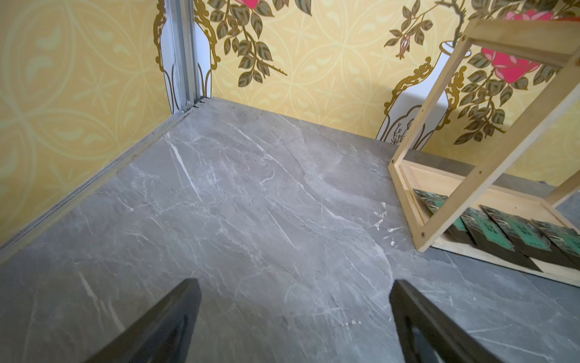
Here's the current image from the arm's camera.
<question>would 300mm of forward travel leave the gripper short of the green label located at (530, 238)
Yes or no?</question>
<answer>No.</answer>
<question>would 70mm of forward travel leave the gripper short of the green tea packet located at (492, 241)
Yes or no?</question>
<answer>Yes.</answer>
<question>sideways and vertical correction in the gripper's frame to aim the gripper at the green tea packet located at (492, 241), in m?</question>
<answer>Right: 0.260m and down: 0.100m.</answer>
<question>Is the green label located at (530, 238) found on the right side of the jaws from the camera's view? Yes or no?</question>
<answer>Yes.</answer>
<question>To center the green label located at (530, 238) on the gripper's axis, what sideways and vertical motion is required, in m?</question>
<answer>Right: 0.335m and down: 0.113m.</answer>
